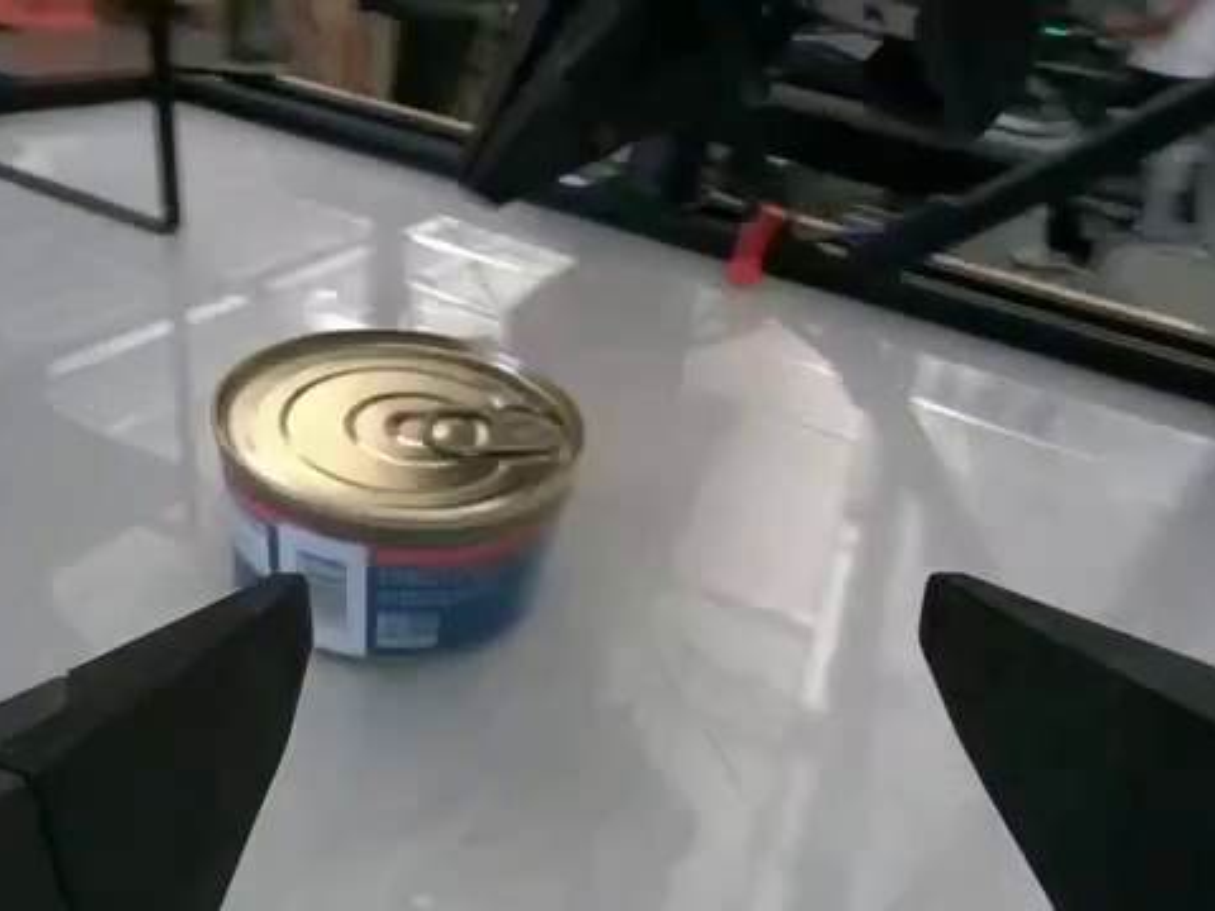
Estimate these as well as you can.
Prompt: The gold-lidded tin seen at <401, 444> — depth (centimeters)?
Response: 17.3 cm or so.

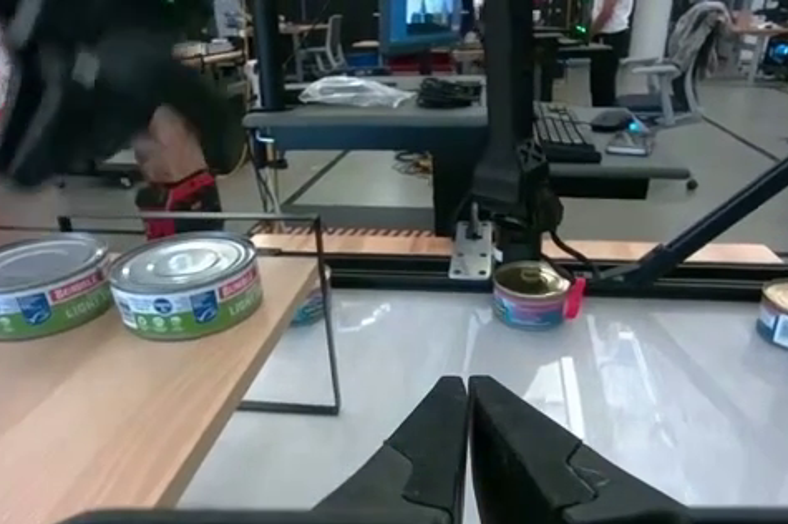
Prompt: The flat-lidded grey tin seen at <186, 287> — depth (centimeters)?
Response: 28.7 cm or so.

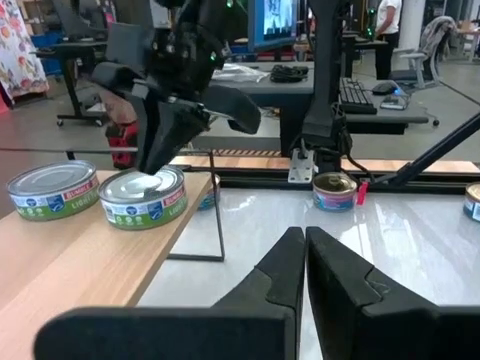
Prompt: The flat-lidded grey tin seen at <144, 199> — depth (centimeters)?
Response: 31.2 cm or so.

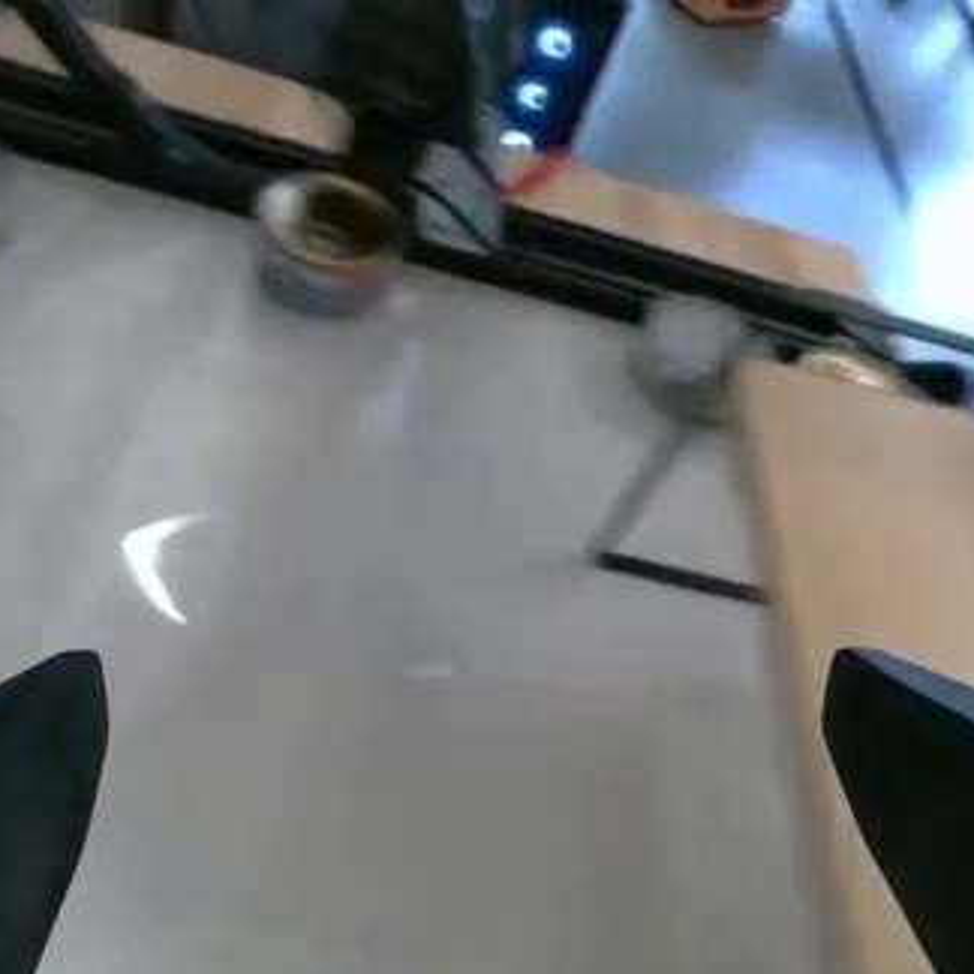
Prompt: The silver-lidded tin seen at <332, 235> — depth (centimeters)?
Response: 58.8 cm or so.

